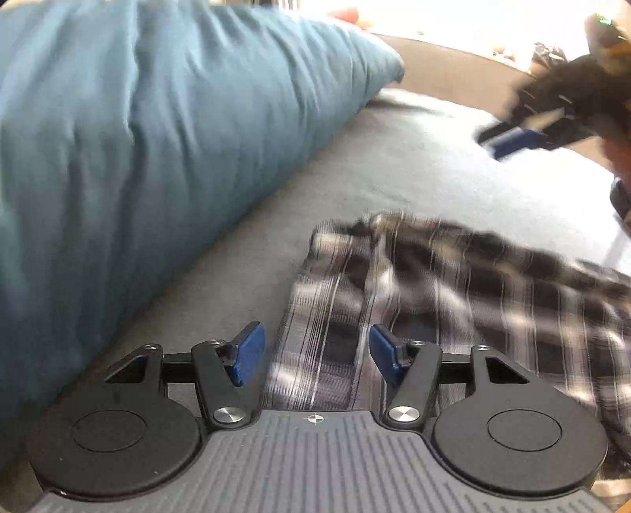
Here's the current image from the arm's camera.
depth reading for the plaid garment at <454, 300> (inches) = 7
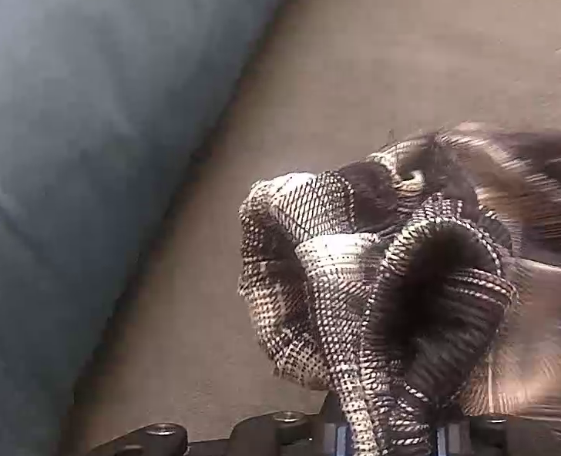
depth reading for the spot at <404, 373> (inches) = 4
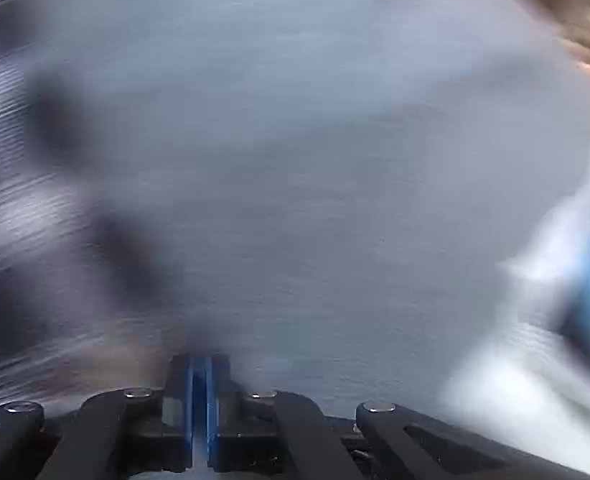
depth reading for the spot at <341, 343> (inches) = 7
